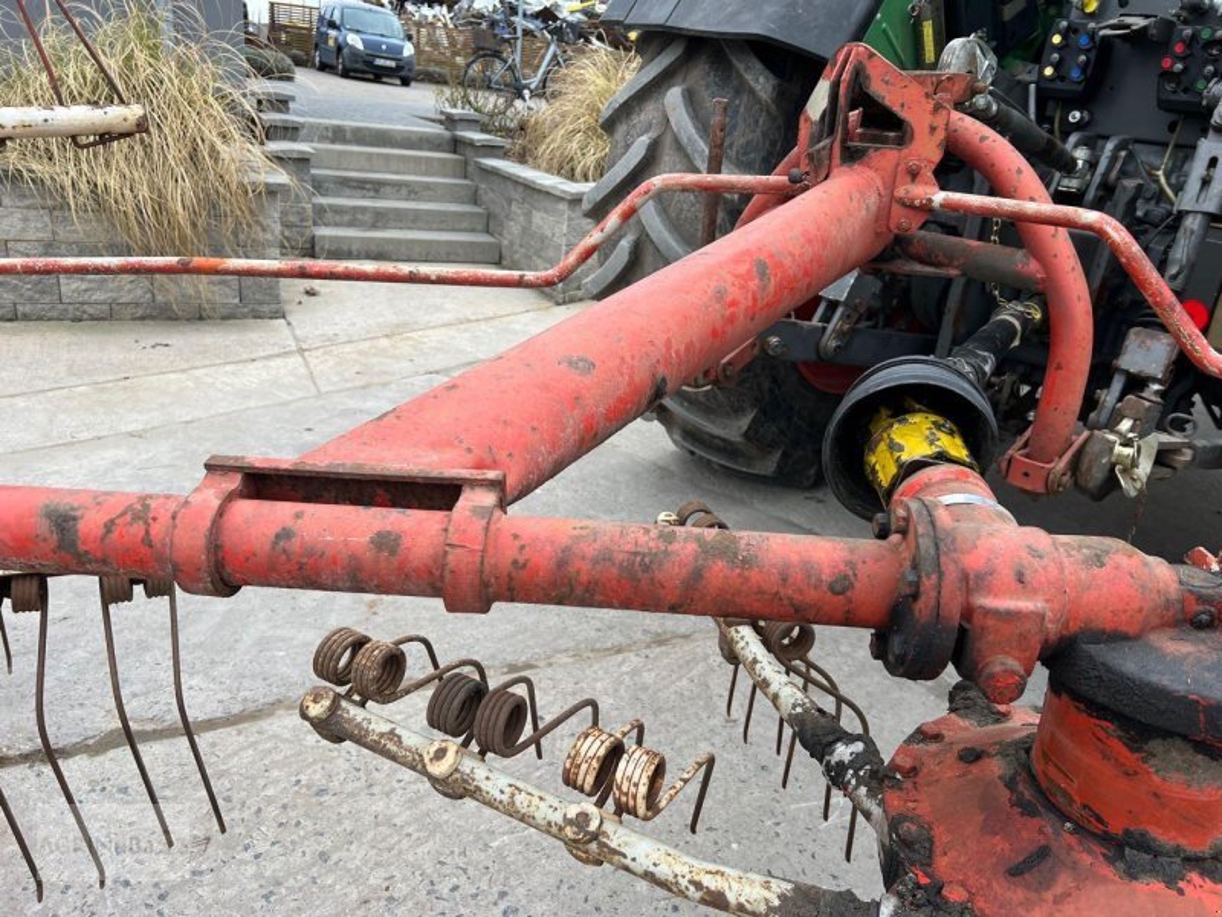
width across the tractor rear tire at [674, 220]: 0.6 metres
lens-to-tractor rear tire at [674, 220] distance: 4.0 metres
